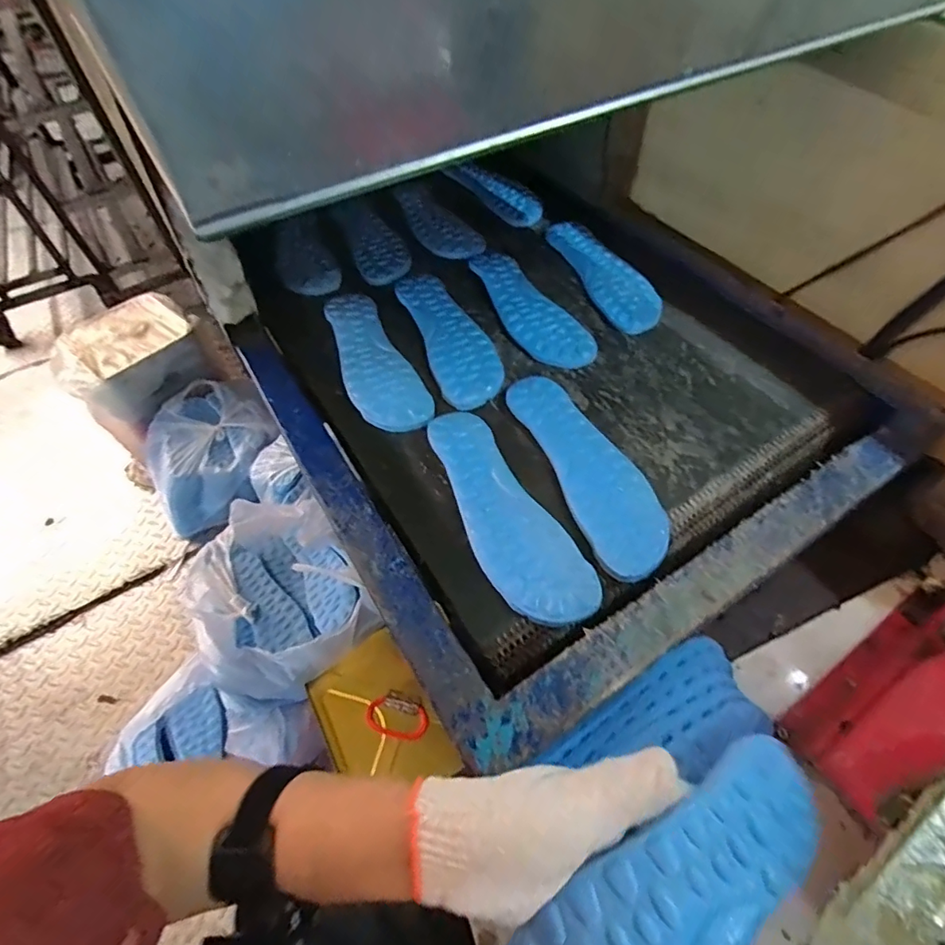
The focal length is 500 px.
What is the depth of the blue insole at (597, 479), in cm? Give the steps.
Edge pixels: (533, 376), (650, 575)
Real size ≈ 23.0 cm
Size in pixels = √((650 - 533)² + (575 - 376)²) = 231 px
Depth = focal length × real size / size in pixels = 500 × 23.0 / 231 = 49.8 cm
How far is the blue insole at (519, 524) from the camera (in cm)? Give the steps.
Edge pixels: (428, 423), (577, 623)
Real size ≈ 23.3 cm
Size in pixels = √((577 - 428)² + (623 - 423)²) = 249 px
Depth = focal length × real size / size in pixels = 500 × 23.3 / 249 = 46.8 cm
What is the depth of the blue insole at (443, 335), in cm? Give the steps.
Edge pixels: (422, 274), (483, 406)
Real size ≈ 17.7 cm
Size in pixels = √((483 - 422)² + (406 - 274)²) = 145 px
Depth = focal length × real size / size in pixels = 500 × 17.7 / 145 = 61.0 cm
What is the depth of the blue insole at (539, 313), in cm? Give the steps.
Edge pixels: (470, 259), (584, 367)
Real size ≈ 20.0 cm
Size in pixels = √((584 - 470)² + (367 - 259)²) = 157 px
Depth = focal length × real size / size in pixels = 500 × 20.0 / 157 = 63.7 cm
